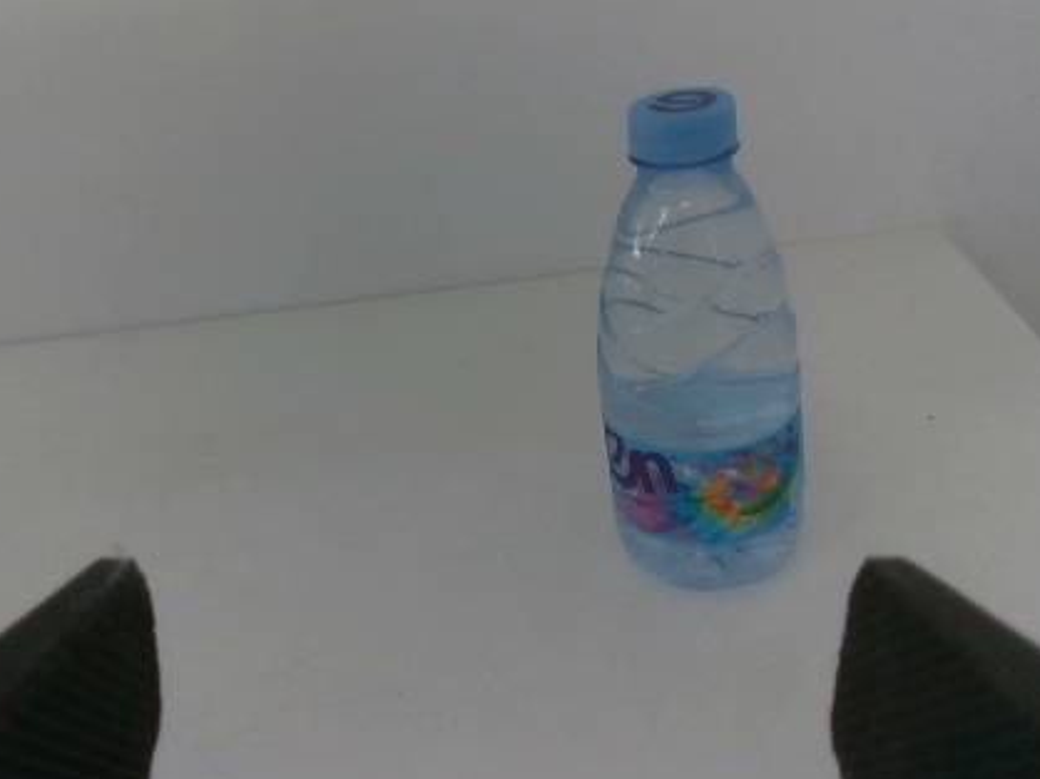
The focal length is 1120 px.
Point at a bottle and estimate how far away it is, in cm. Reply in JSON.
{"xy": [700, 389], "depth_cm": 33.7}
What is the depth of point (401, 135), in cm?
59.7
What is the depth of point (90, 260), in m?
0.647
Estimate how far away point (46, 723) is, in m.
0.090
